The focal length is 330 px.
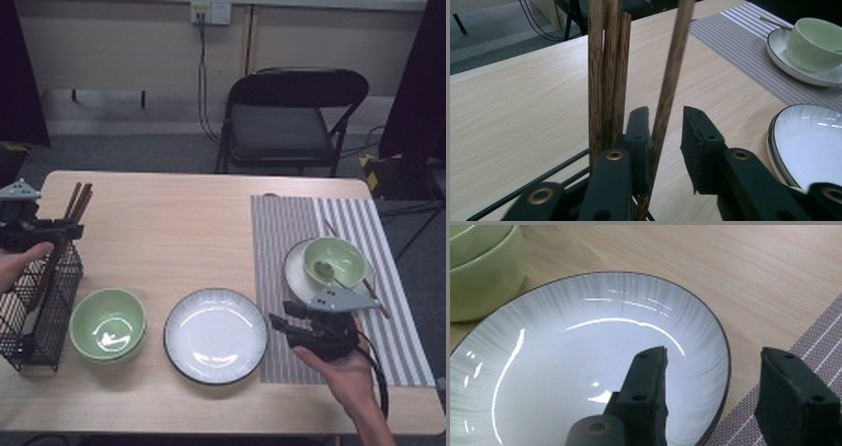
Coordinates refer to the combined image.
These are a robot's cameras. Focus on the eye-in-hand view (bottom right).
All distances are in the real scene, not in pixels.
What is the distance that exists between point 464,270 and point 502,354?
6.7 centimetres

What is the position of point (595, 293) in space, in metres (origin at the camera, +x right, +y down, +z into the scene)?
(-0.039, -0.033, 0.269)

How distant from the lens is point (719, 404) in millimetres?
168

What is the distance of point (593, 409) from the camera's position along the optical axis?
0.695ft

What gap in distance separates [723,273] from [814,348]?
0.116 meters

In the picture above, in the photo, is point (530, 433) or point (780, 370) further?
point (530, 433)

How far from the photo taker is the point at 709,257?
1.085 ft

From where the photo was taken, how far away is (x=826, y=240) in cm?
32.5

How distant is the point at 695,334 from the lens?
22.4 centimetres

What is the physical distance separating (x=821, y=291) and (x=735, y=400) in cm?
13.9

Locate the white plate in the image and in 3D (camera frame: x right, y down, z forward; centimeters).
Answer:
(569,361), at (-5.4, 1.9, 24.3)

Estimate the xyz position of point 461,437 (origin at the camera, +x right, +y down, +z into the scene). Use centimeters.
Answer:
(-10.5, 5.9, 19.7)

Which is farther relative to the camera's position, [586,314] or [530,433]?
[586,314]

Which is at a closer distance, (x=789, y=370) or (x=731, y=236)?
(x=789, y=370)

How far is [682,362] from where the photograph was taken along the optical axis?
0.220 metres

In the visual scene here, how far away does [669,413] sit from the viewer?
0.197m

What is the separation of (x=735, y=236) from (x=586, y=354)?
0.215m

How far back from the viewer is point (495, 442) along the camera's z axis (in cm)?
20.2
